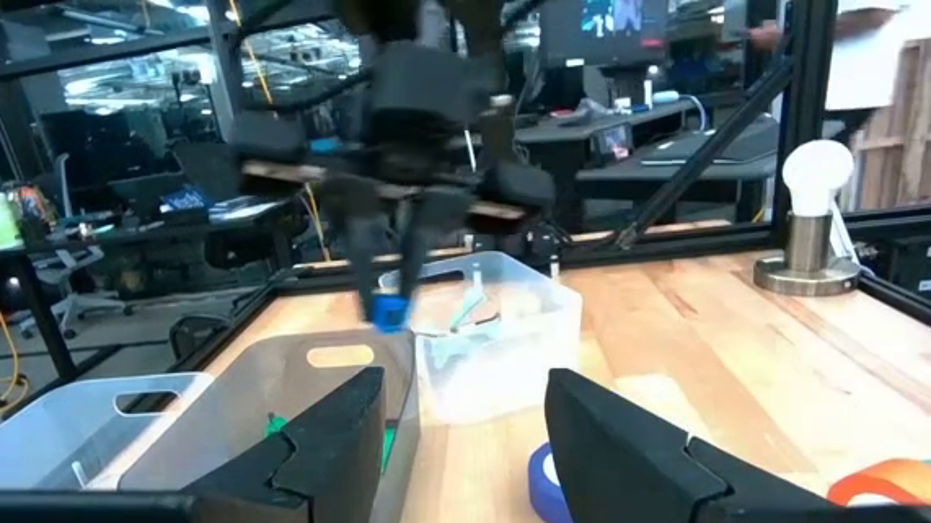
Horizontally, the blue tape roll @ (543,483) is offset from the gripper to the right.
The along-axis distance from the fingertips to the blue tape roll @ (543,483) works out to 0.171 m.
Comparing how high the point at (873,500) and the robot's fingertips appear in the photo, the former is lower.
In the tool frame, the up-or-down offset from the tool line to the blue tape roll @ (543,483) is 0.163 m down.
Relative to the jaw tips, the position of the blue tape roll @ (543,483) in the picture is lower.
